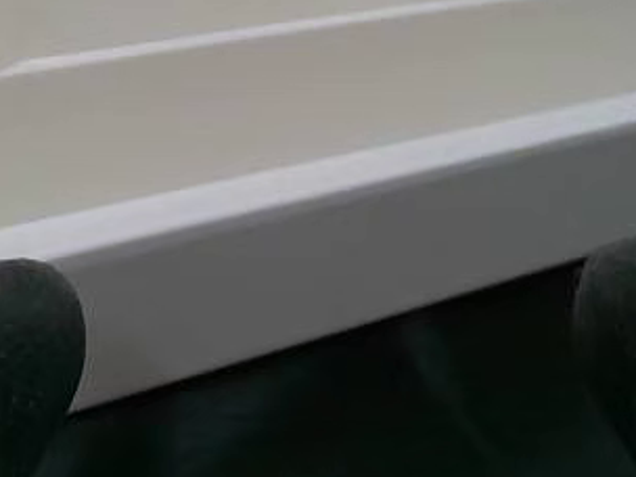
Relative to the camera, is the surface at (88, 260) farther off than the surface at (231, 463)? No
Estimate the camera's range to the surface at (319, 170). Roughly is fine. I'd estimate 12 centimetres.
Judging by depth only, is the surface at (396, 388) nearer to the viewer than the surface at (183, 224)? No
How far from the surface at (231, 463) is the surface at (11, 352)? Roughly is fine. roughly 6 centimetres
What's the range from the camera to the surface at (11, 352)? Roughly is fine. Depth: 8 centimetres.
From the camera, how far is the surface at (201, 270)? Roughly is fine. 12 centimetres.
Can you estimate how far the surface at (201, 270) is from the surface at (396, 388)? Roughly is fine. ~5 centimetres
